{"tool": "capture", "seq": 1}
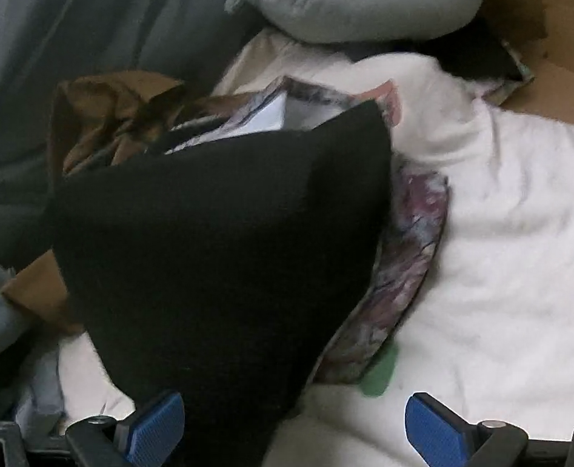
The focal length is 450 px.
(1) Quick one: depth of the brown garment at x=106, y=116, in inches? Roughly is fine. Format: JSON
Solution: {"answer_in": 19}
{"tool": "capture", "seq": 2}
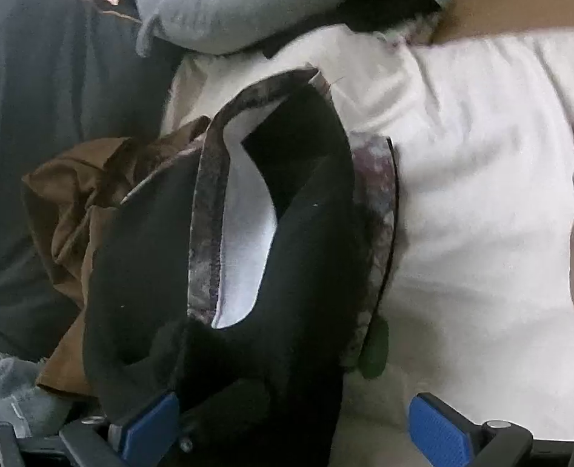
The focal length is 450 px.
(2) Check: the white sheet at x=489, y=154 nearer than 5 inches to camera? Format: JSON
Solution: {"answer": false}
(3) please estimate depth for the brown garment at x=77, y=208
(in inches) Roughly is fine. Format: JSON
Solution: {"answer_in": 20}
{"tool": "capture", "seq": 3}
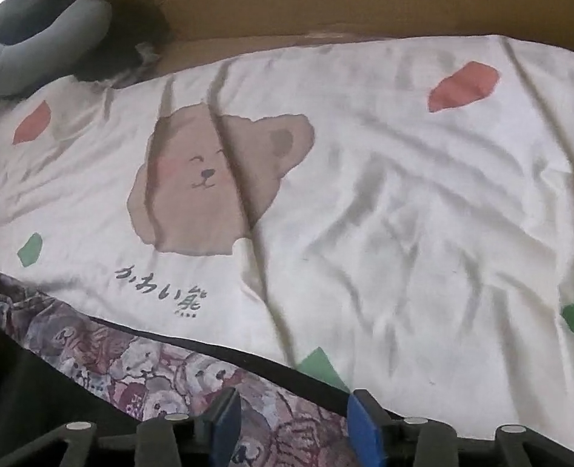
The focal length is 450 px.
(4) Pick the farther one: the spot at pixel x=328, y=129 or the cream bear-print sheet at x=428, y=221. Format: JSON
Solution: {"answer": "spot at pixel x=328, y=129"}
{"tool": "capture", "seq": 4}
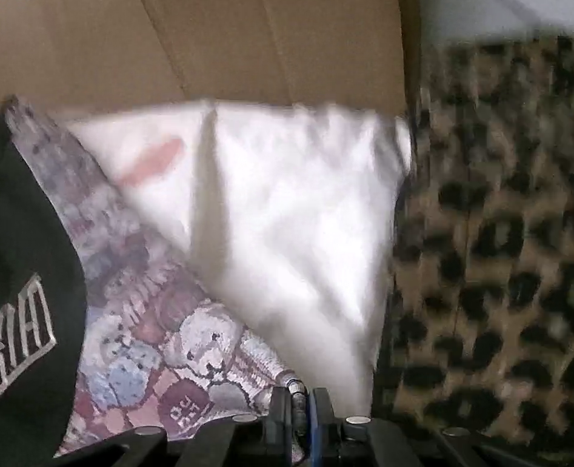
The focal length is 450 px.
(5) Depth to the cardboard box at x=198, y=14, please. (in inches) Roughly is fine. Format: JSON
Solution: {"answer_in": 14}
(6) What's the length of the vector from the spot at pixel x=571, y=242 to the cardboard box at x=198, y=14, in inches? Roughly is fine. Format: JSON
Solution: {"answer_in": 13}
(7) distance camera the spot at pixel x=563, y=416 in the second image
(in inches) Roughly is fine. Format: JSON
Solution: {"answer_in": 8}
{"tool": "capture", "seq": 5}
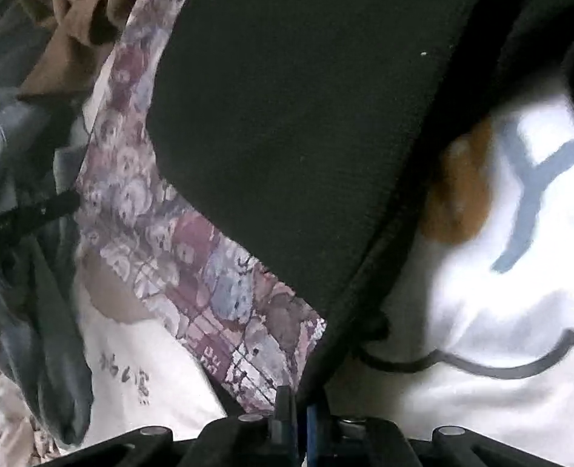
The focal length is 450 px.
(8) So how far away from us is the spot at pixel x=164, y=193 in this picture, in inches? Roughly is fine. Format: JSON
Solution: {"answer_in": 11}
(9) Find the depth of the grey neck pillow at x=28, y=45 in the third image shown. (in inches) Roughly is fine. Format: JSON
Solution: {"answer_in": 23}
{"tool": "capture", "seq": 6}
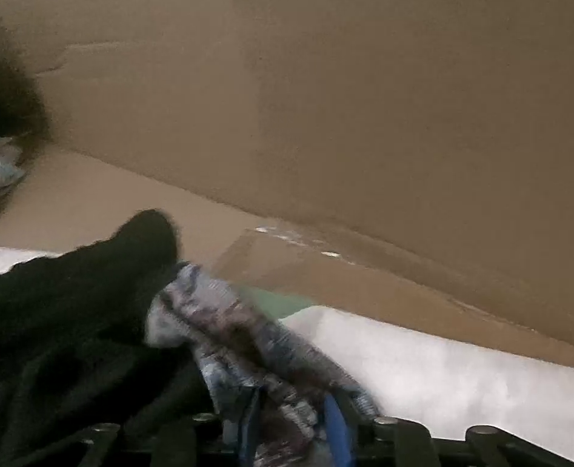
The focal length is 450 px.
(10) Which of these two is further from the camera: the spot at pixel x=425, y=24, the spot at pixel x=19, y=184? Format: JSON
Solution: {"answer": "spot at pixel x=19, y=184"}
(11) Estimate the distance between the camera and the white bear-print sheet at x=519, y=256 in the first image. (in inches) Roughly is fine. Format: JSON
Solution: {"answer_in": 12}
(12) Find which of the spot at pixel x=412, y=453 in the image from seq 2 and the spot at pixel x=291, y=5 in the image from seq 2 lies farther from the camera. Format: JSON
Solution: {"answer": "spot at pixel x=291, y=5 in the image from seq 2"}
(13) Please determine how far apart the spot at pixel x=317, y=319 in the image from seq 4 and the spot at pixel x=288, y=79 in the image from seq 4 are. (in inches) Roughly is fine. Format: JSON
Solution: {"answer_in": 9}
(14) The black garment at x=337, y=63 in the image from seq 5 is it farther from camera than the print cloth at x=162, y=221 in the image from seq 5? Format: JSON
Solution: {"answer": false}
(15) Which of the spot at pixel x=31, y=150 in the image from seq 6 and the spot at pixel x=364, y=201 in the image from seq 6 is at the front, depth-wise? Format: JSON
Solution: {"answer": "spot at pixel x=364, y=201 in the image from seq 6"}
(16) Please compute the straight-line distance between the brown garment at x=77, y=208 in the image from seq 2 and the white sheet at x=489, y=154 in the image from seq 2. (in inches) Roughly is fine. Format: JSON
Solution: {"answer_in": 18}
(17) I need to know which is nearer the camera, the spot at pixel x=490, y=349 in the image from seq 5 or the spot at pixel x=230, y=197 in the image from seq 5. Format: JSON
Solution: {"answer": "spot at pixel x=490, y=349 in the image from seq 5"}
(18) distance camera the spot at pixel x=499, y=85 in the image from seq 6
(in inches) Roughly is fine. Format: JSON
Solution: {"answer_in": 5}
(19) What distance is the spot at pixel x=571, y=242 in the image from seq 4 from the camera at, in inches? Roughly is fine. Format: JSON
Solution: {"answer_in": 7}
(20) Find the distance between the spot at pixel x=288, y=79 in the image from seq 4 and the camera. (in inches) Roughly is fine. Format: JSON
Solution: {"answer_in": 15}
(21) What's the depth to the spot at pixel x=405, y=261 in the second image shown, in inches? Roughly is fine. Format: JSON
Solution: {"answer_in": 12}
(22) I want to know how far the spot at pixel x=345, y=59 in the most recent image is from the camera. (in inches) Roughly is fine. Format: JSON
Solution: {"answer_in": 6}
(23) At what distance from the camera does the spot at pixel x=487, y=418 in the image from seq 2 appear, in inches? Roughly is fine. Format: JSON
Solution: {"answer_in": 9}
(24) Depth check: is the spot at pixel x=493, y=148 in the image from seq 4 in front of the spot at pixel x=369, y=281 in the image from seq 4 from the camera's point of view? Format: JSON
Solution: {"answer": true}
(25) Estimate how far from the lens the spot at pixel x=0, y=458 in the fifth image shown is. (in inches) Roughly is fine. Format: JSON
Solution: {"answer_in": 16}
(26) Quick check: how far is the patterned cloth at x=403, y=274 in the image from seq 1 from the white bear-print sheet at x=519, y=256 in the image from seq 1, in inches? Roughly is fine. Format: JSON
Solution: {"answer_in": 3}
